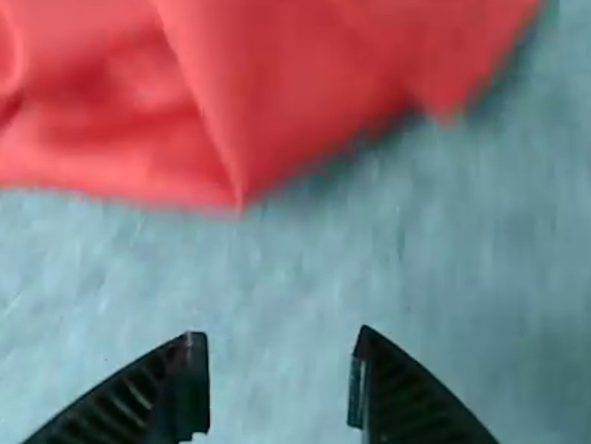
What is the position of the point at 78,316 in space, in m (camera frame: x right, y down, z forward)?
(-0.066, 0.029, 0.200)

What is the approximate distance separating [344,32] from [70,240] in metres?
0.10

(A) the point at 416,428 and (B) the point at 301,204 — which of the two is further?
(B) the point at 301,204

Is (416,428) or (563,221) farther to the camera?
(563,221)

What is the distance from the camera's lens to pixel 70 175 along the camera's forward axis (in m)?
0.19

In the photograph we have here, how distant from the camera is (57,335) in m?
0.20

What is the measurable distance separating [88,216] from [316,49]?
84 mm

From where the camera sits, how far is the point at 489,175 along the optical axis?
0.19 meters

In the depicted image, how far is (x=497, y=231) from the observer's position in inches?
7.59

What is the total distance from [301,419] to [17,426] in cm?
8.7

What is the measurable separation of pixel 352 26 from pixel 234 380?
0.10 m

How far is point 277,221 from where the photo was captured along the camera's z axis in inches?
7.77

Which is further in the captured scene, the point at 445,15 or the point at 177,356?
the point at 445,15

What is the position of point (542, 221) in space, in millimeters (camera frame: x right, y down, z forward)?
(67, 0, 192)

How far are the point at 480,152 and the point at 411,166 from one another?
0.02 meters

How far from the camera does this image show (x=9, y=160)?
0.645ft

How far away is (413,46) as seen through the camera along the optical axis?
0.18 metres

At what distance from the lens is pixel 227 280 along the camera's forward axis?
198mm

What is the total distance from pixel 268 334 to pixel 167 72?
8.0cm

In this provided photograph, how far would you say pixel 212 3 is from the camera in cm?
17.3

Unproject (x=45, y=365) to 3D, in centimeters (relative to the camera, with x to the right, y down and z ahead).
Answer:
(-7.6, 4.4, 20.1)
